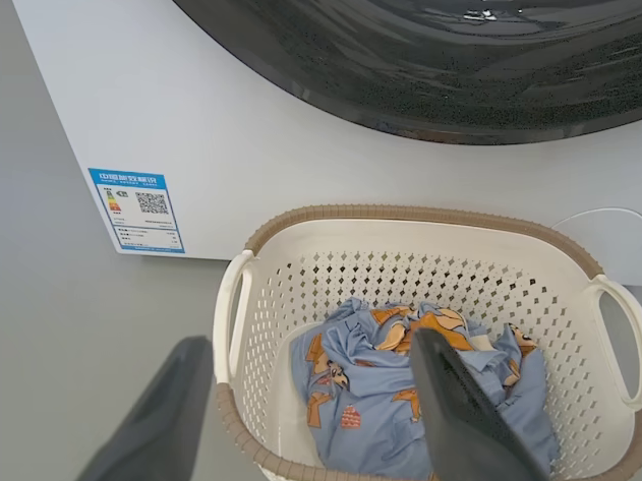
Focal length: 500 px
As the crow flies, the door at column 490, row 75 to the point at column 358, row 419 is 0.251m.
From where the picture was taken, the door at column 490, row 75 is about 0.303m away.
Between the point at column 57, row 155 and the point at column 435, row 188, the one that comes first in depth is the point at column 435, row 188.
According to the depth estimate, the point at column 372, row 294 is 0.469m from the camera.
